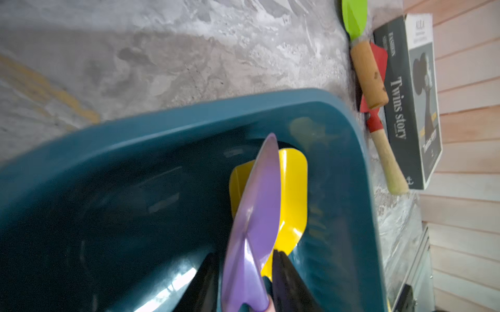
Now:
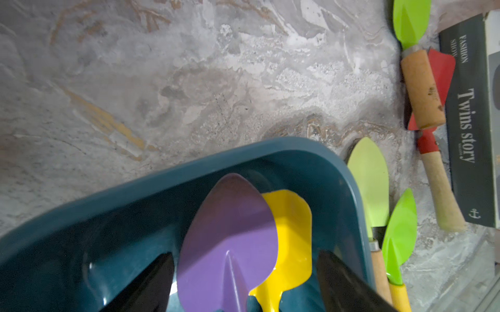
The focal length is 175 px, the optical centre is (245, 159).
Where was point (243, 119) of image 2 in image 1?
[219, 94]
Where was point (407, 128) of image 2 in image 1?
[359, 110]
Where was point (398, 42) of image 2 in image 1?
[347, 34]
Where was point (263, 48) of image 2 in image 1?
[234, 20]
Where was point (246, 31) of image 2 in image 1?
out of view
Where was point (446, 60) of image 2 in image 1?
[381, 52]
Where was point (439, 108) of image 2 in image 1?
[383, 89]
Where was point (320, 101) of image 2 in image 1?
[290, 81]
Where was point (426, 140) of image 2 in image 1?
[374, 120]
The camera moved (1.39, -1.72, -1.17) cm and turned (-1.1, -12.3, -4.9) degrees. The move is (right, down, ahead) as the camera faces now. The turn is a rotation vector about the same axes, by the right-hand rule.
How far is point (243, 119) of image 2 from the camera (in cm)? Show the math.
In image 1: (219, 94)
Lens distortion: small
With the camera's turn undone = (219, 94) rotated by (1.1, 12.3, 4.9) degrees = (262, 90)
Shift in y = 90 - 119 = -29 px
Pixels from centre = 90 - 159 = -69 px
Depth = (focal length * move down - pixels from centre * move ahead) / shift = (175 * (-1.72) - (-69) * (-1.17)) / (-29) = (-301 - 80.73) / (-29) = -381.73 / (-29) = 13.2 cm
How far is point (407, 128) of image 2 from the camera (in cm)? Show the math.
In image 1: (359, 110)
Lens distortion: small
With the camera's turn undone = (359, 110) rotated by (1.1, 12.3, 4.9) degrees = (428, 110)
Shift in x = 428 - 407 = 21 px
Pixels from centre = 428 - 245 = 183 px
Depth = (focal length * move right - pixels from centre * move ahead) / shift = (175 * 1.39 - 183 * (-1.17)) / 21 = (243.25 - (-214.11)) / 21 = 457.36 / 21 = 21.8 cm
